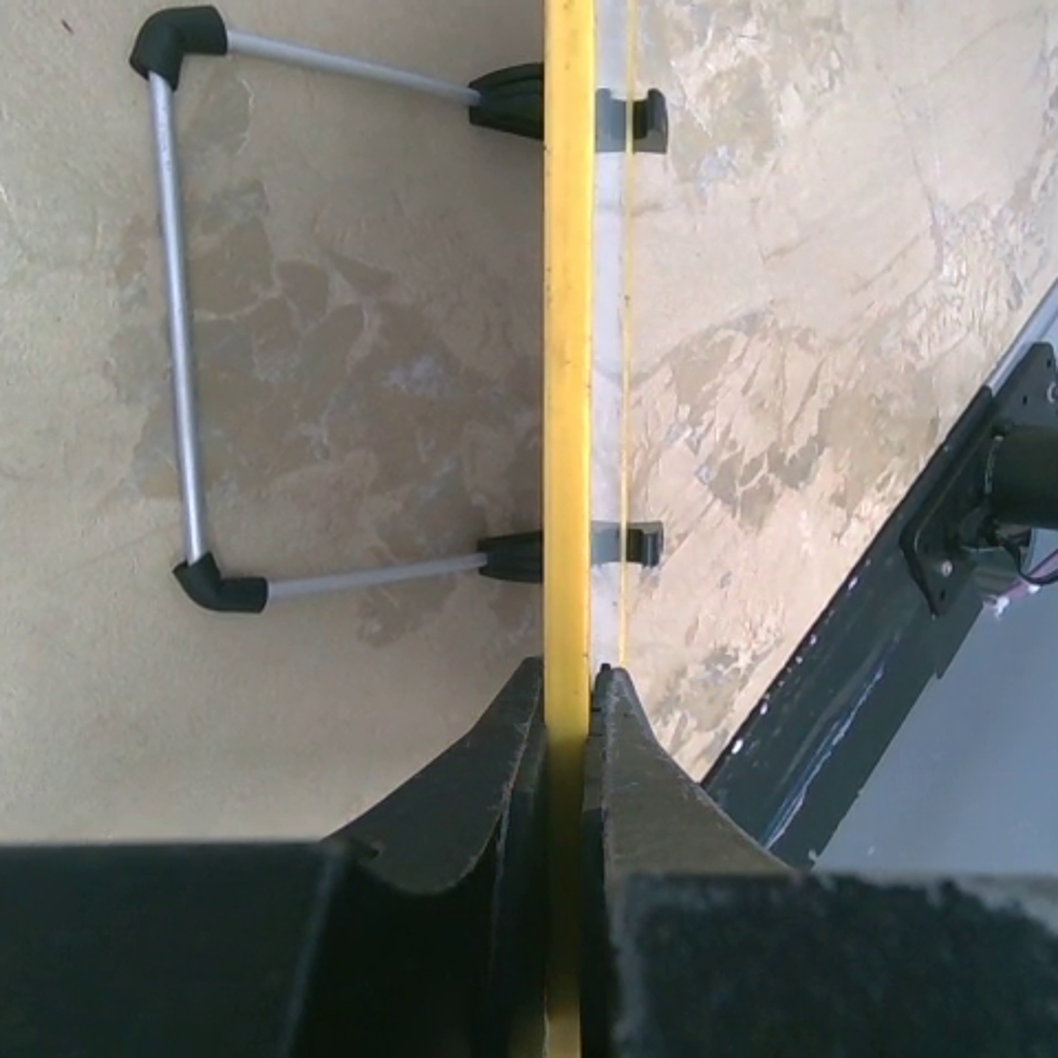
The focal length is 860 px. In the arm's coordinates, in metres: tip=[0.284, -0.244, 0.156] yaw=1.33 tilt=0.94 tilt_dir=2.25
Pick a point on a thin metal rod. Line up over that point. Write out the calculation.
Thin metal rod: at (252, 45)
Spot straight below the gripper: (277, 561)
Gap right in the image ≈ -0.003 m
Gap up in the image ≈ 0.143 m
Image right, in the arm's axes = (cos(yaw), sin(yaw)) = (cos(1.33), sin(1.33)) = (0.238, 0.971)
Image up, in the arm's axes = (-sin(yaw), cos(yaw)) = (-0.971, 0.238)
Move = gap right × image right + gap up × image up = -0.003 × (0.238, 0.971) + 0.143 × (-0.971, 0.238) = (-0.140, 0.031) m
Goal = tip + move = (0.284, -0.244) + (-0.140, 0.031) = (0.144, -0.213) m
Length of the move = √((-0.140)² + 0.031²) = 0.143 m
Lined up already (within 0.02 m)? 0.143 ≥ 0.02, so no
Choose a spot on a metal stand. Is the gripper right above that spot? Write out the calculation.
Metal stand: at (503, 100)
Spot straight below the gripper: (277, 561)
Gap right in the image ≈ 0.075 m
Gap up in the image ≈ 0.145 m
Image right, in the arm's axes = (cos(yaw), sin(yaw)) = (cos(1.33), sin(1.33)) = (0.238, 0.971)
Image up, in the arm's axes = (-sin(yaw), cos(yaw)) = (-0.971, 0.238)
Move = gap right × image right + gap up × image up = 0.075 × (0.238, 0.971) + 0.145 × (-0.971, 0.238) = (-0.123, 0.107) m
Goal = tip + move = (0.284, -0.244) + (-0.123, 0.107) = (0.161, -0.137) m
Length of the move = √((-0.123)² + 0.107²) = 0.163 m
Lined up (within 0.02 m)? 0.163 ≥ 0.02, so no
